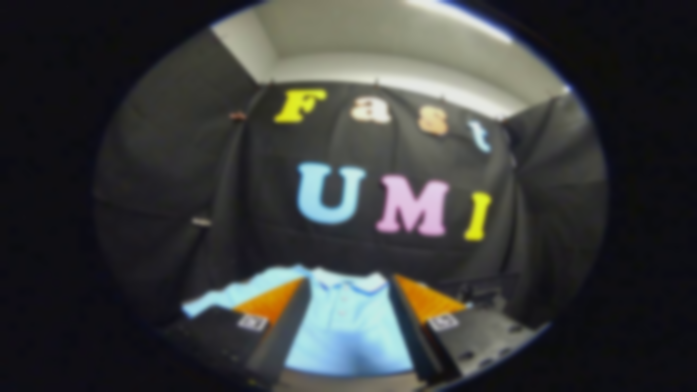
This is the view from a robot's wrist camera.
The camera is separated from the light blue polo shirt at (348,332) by 7.5 inches.
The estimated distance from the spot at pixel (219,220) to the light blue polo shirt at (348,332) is 38.0 inches.
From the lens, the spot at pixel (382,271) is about 32.2 inches away.
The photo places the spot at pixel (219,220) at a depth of 31.5 inches.
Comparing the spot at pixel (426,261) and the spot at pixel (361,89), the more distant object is the spot at pixel (361,89).
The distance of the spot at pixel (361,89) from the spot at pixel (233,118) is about 34.8 inches.
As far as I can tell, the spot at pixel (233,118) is 32.7 inches from the camera.
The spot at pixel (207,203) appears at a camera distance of 30.3 inches.
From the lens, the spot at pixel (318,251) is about 32.6 inches away.
